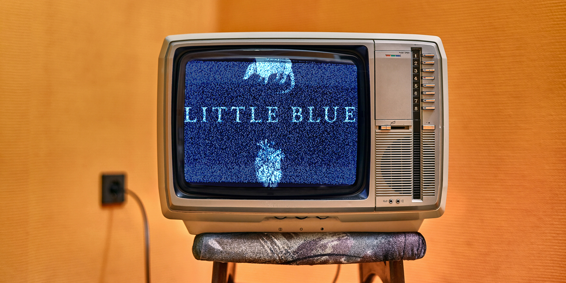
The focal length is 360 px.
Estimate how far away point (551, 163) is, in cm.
76.7
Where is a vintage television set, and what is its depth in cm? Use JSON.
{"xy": [302, 132], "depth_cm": 58.8}
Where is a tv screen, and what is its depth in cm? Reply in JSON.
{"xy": [271, 122], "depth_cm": 58.7}
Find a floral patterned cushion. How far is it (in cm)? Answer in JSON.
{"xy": [309, 247], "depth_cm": 58.2}
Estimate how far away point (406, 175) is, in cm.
57.8
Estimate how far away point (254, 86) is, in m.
0.588
